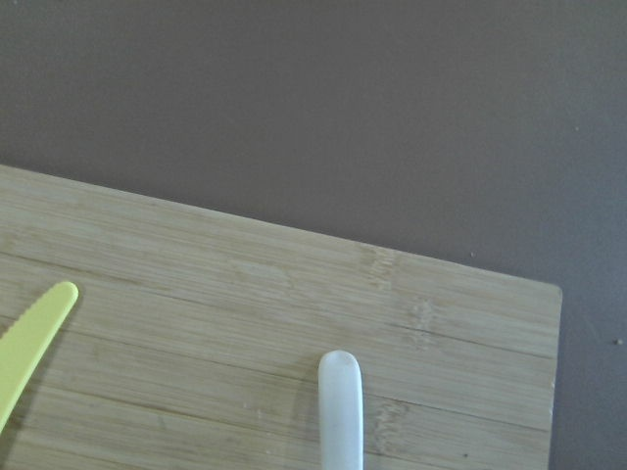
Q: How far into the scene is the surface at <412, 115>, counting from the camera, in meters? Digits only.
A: 0.238
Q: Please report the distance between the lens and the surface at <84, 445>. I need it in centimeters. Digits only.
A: 17.7
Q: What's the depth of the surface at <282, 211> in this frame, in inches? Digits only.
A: 8.7
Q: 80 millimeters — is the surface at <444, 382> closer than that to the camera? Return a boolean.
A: False
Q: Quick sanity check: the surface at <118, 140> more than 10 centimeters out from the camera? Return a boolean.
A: True
